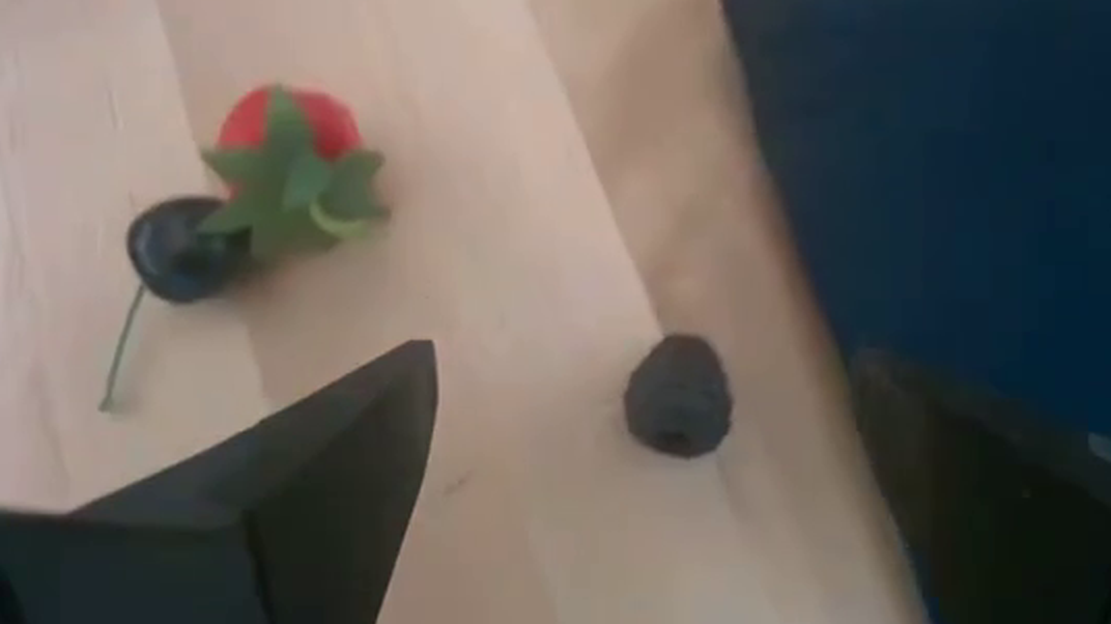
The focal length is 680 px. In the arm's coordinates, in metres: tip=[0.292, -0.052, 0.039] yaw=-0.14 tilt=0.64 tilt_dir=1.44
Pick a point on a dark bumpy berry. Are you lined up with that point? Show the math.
Dark bumpy berry: pixel (674, 396)
Spot straight below the gripper: (639, 402)
Error right in the image ~ 0.006 m
Error up in the image ~ 0.001 m
Image right, in the arm's axes = (cos(yaw), sin(yaw)) = (cos(-0.14), sin(-0.14)) = (0.990, -0.140)
Image up, in the arm's axes = (-sin(yaw), cos(yaw)) = (0.140, 0.990)
Move = error right * image right + error up * image up = 0.006 * (0.990, -0.140) + 0.001 * (0.140, 0.990) = (0.006, 0.000) m
Goal = tip + move = (0.292, -0.052) + (0.006, 0.000) = (0.298, -0.052) m
Length of the move = sqrt(0.006**2 + 0.000**2) = 0.006 m
Lined up (within 0.02 m)? 0.006 < 0.02, so yes
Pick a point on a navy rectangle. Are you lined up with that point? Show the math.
Navy rectangle: pixel (985, 168)
Spot straight below the gripper: (639, 402)
Error right in the image ~ 0.078 m
Error up in the image ~ 0.051 m
Image right, in the arm's axes = (cos(yaw), sin(yaw)) = (cos(-0.14), sin(-0.14)) = (0.990, -0.140)
Image up, in the arm's axes = (-sin(yaw), cos(yaw)) = (0.140, 0.990)
Move = error right * image right + error up * image up = 0.078 * (0.990, -0.140) + 0.051 * (0.140, 0.990) = (0.084, 0.040) m
Goal = tip + move = (0.292, -0.052) + (0.084, 0.040) = (0.376, -0.012) m
Length of the move = sqrt(0.084**2 + 0.040**2) = 0.093 m
Lined up (within 0.02 m)? 0.093 >= 0.02, so no
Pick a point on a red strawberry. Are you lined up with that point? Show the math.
Red strawberry: pixel (287, 146)
Spot straight below the gripper: (639, 402)
Error right in the image ~ -0.073 m
Error up in the image ~ 0.050 m
Image right, in the arm's axes = (cos(yaw), sin(yaw)) = (cos(-0.14), sin(-0.14)) = (0.990, -0.140)
Image up, in the arm's axes = (-sin(yaw), cos(yaw)) = (0.140, 0.990)
Move = error right * image right + error up * image up = -0.073 * (0.990, -0.140) + 0.050 * (0.140, 0.990) = (-0.065, 0.060) m
Goal = tip + move = (0.292, -0.052) + (-0.065, 0.060) = (0.227, 0.008) m
Length of the move = sqrt((-0.065)**2 + 0.060**2) = 0.088 m
Lined up (within 0.02 m)? 0.088 >= 0.02, so no
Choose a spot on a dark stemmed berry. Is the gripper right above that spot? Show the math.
Dark stemmed berry: pixel (181, 245)
Spot straight below the gripper: (639, 402)
Error right in the image ~ -0.096 m
Error up in the image ~ 0.032 m
Image right, in the arm's axes = (cos(yaw), sin(yaw)) = (cos(-0.14), sin(-0.14)) = (0.990, -0.140)
Image up, in the arm's axes = (-sin(yaw), cos(yaw)) = (0.140, 0.990)
Move = error right * image right + error up * image up = -0.096 * (0.990, -0.140) + 0.032 * (0.140, 0.990) = (-0.091, 0.045) m
Goal = tip + move = (0.292, -0.052) + (-0.091, 0.045) = (0.201, -0.007) m
Length of the move = sqrt((-0.091)**2 + 0.045**2) = 0.102 m
Lined up (within 0.02 m)? 0.102 >= 0.02, so no
